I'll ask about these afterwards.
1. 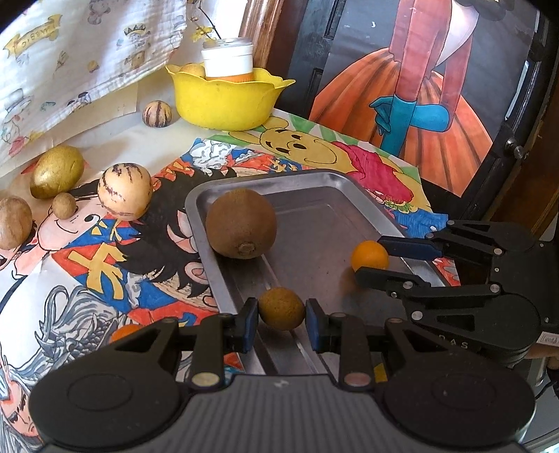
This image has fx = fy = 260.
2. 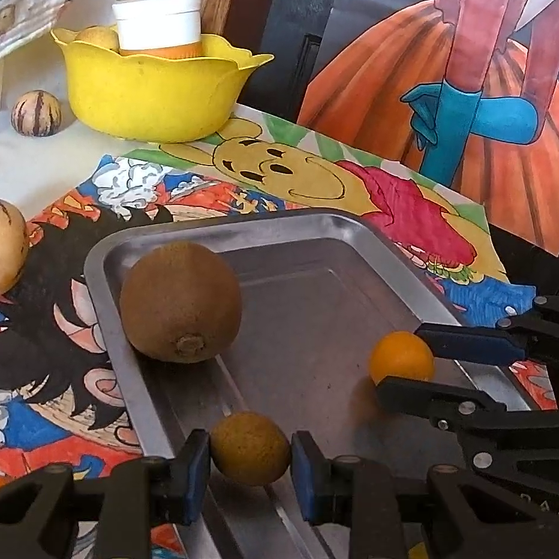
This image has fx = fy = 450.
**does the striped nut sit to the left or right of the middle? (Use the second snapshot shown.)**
left

